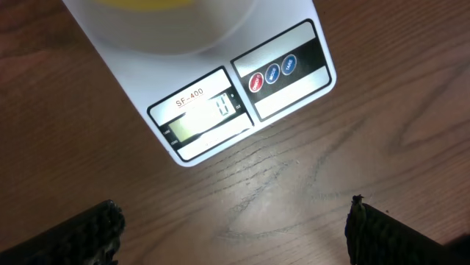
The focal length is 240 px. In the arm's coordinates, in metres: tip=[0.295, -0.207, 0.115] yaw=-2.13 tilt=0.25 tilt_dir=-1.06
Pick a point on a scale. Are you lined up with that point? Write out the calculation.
Scale: pixel (208, 96)
Where the gripper would land: (219, 143)
Error right in the picture ≈ -0.008 m
Error up in the picture ≈ 0.040 m
Picture right, in the arm's axes = (cos(yaw), sin(yaw)) = (cos(-2.13), sin(-2.13)) = (-0.531, -0.848)
Picture up, in the arm's axes = (-sin(yaw), cos(yaw)) = (0.848, -0.531)
Move = error right · picture right + error up · picture up = -0.008 · (-0.531, -0.848) + 0.040 · (0.848, -0.531) = (0.038, -0.014) m
Goal = tip + move = (0.295, -0.207) + (0.038, -0.014) = (0.333, -0.221) m
Length of the move = √(0.038² + (-0.014)²) = 0.040 m
Lined up (within 0.02 m)? 0.040 ≥ 0.02, so no
